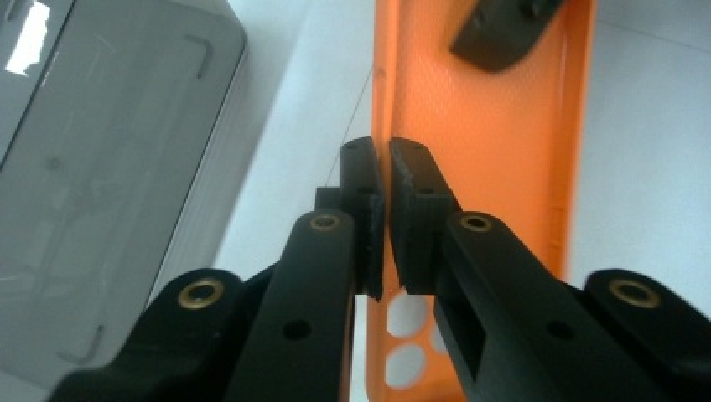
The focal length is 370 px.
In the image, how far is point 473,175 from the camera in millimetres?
112

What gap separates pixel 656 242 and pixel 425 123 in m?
0.151

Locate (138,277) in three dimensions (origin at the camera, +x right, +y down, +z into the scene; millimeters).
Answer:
(-115, 40, 192)

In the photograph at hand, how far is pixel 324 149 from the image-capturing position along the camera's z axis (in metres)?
0.195

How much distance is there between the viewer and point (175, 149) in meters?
0.199

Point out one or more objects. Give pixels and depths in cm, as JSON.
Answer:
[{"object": "thin orange wall", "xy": [495, 151], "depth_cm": 11.1}]

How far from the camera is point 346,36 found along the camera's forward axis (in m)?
0.202

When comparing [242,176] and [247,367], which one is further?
[242,176]

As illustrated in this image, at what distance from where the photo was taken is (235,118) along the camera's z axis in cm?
20.0

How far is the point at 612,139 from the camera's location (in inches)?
7.25

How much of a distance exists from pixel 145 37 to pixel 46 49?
0.199 ft

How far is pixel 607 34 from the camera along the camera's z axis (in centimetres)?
19.1

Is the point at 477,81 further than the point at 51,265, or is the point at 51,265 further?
the point at 51,265

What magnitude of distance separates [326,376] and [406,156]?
0.192 feet

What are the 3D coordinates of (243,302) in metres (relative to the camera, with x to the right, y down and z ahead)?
(-0.018, 0.017, 0.060)

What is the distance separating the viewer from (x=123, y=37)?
211mm

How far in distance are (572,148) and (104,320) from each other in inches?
9.04

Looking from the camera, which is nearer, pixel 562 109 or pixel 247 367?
pixel 247 367
